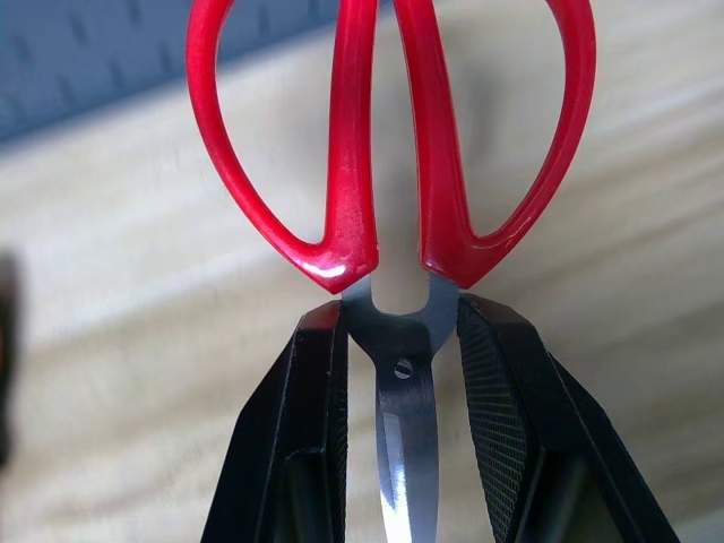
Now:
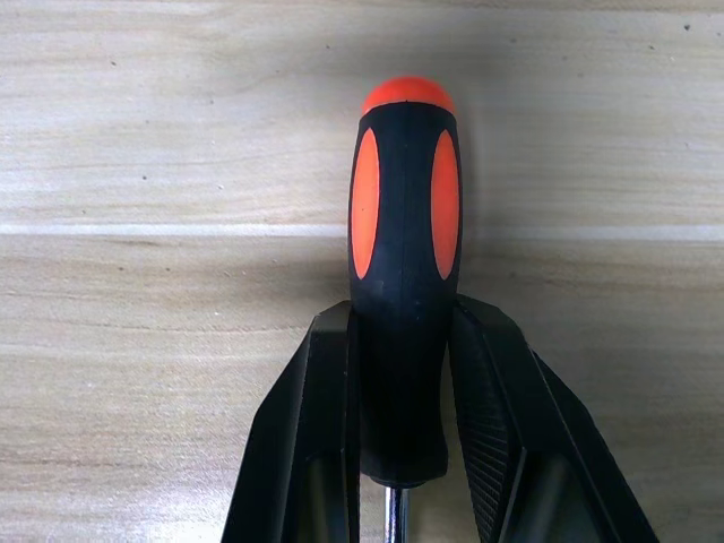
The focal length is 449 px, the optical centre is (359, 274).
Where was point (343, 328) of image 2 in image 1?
on the gripper
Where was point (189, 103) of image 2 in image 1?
out of view
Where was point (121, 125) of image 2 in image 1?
out of view
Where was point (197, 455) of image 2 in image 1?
out of view
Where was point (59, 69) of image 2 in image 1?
out of view
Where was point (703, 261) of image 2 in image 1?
[240, 294]
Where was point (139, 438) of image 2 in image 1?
out of view
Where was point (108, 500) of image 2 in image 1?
out of view
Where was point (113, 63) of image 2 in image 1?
out of view
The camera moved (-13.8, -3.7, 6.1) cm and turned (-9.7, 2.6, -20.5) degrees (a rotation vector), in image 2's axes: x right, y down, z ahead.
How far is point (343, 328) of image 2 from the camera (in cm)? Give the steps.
Match in image 1: it moves with the camera, so can't triangulate
Depth by eye ~ 7.9 cm
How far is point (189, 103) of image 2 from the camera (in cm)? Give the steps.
Match in image 1: out of view, so can't triangulate
Depth by eye ~ 12.3 cm
